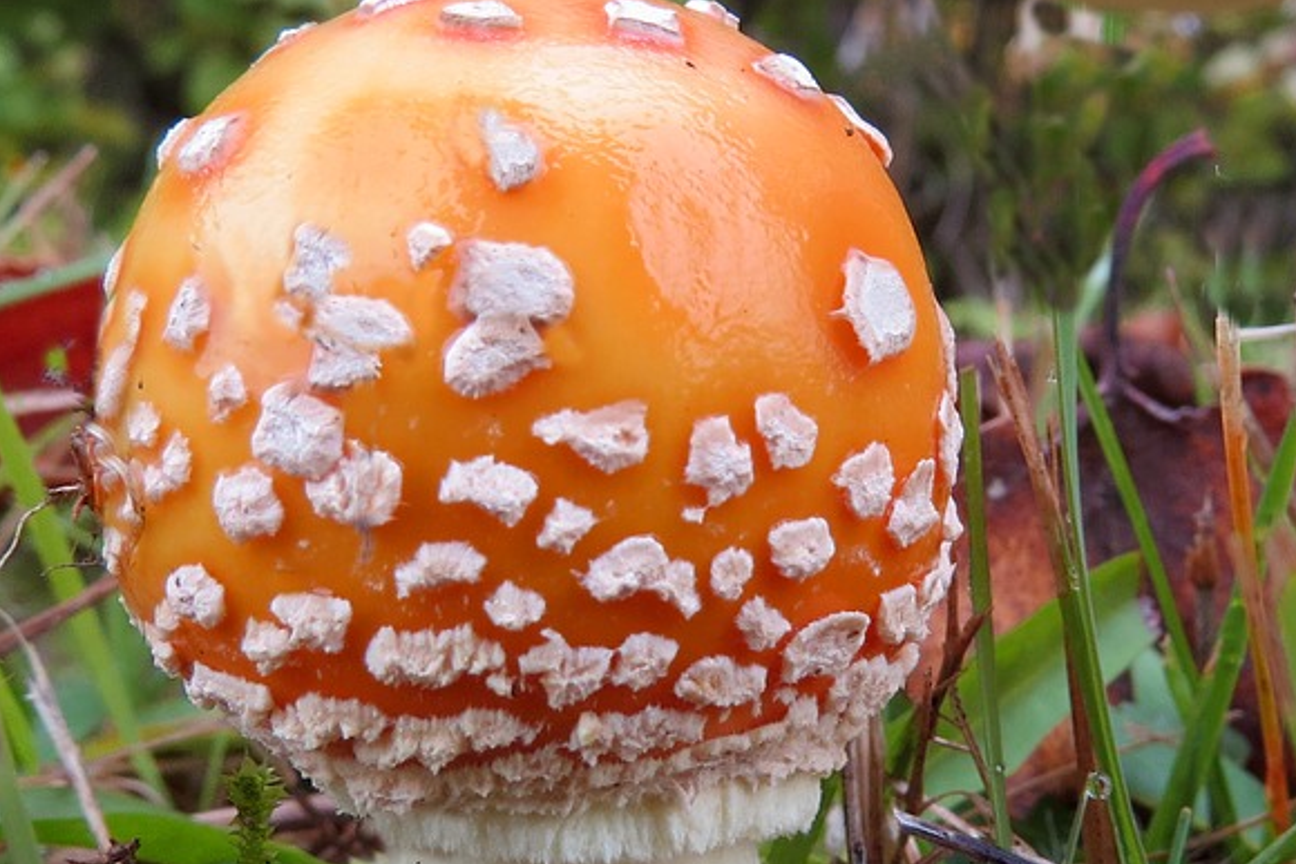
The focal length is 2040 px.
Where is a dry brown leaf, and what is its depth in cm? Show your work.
Position in the image: (1104, 528)
Edge pixels: (1013, 795), (1192, 356)
Size in the image = √((1192 − 1013)² + (795 − 356)²) = 474 px
Actual size ≈ 4.7 cm
Distance from the camera = focal length × actual size / size in the image = 2040 × 4.7 / 474 = 20.2 cm
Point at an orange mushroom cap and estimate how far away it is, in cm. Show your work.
Position in the image: (523, 405)
Edge pixels: (146, 208), (928, 610)
Size in the image = √((928 − 146)² + (610 − 208)²) = 879 px
Actual size ≈ 5.9 cm
Distance from the camera = focal length × actual size / size in the image = 2040 × 5.9 / 879 = 13.7 cm
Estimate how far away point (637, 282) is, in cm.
13.4
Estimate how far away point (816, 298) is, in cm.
14.0
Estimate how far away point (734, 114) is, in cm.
14.2
